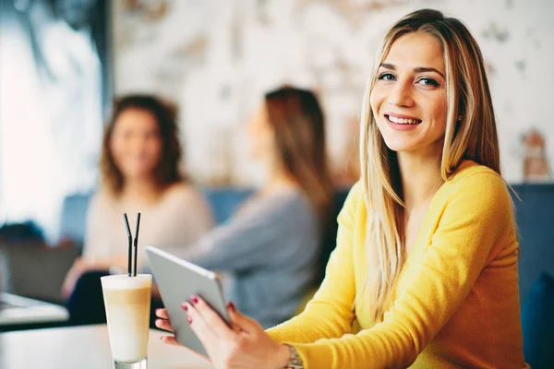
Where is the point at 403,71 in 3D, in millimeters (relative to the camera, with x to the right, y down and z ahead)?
(247, -220, 1403)

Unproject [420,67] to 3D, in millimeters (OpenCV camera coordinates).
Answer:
(276, -225, 1388)

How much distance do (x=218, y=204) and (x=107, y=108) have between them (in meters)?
1.37

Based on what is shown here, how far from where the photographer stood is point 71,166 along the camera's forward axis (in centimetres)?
459

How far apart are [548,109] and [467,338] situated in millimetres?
1334

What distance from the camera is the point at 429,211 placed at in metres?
1.41

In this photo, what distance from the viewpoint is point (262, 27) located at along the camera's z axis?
3709 millimetres

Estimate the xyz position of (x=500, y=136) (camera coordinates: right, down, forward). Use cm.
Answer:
(81, -18, 261)

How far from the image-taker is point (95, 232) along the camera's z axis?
358 cm

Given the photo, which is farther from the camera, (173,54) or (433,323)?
(173,54)

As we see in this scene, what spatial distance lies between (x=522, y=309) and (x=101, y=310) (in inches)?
58.4

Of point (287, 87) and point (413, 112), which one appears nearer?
point (413, 112)

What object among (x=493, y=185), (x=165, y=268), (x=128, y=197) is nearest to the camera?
(x=165, y=268)

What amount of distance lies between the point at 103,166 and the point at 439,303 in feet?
8.38

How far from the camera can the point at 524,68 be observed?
8.23 feet

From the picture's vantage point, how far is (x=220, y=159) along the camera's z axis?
3969 mm

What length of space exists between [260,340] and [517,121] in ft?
5.85

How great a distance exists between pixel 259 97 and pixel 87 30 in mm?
1480

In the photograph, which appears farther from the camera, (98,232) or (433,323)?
(98,232)

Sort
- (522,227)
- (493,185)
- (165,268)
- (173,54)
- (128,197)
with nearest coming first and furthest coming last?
(165,268)
(493,185)
(522,227)
(128,197)
(173,54)

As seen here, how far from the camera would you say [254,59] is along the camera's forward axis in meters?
3.74

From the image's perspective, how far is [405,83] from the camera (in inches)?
54.9

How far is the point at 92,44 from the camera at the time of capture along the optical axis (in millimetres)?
4551
